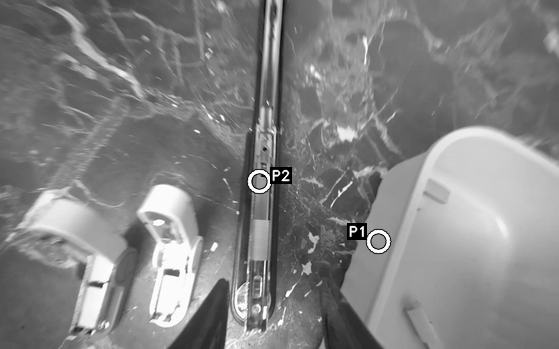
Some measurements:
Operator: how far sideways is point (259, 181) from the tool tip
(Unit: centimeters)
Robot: 0.8 cm left
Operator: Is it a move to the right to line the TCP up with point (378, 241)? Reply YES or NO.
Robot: YES
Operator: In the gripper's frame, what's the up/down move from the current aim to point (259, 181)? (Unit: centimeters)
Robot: 1.6 cm up
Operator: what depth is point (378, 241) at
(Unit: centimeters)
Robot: ~14.2 cm
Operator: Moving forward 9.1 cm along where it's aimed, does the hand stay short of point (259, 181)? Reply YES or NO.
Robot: NO
